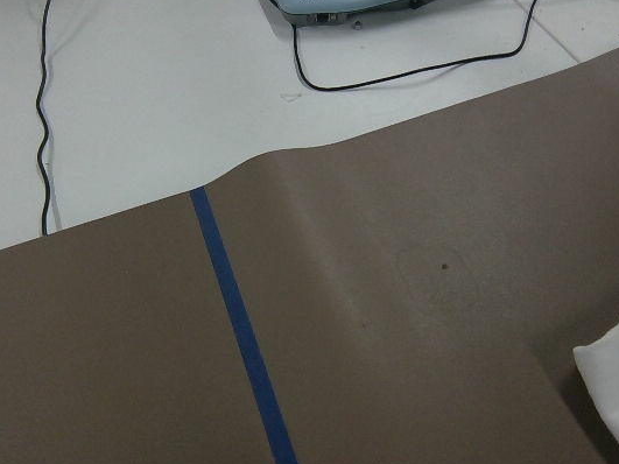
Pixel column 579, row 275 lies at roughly 30 cm from the camera.
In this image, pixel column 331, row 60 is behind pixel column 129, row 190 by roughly 9 cm.
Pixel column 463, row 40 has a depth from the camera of 59 cm.
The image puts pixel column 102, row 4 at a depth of 68 cm.
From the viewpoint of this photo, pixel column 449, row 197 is 34 cm away.
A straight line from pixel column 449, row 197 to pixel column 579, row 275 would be 9 cm long.
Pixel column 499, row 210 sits 33 cm from the camera.
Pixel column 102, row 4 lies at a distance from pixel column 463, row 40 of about 44 cm.
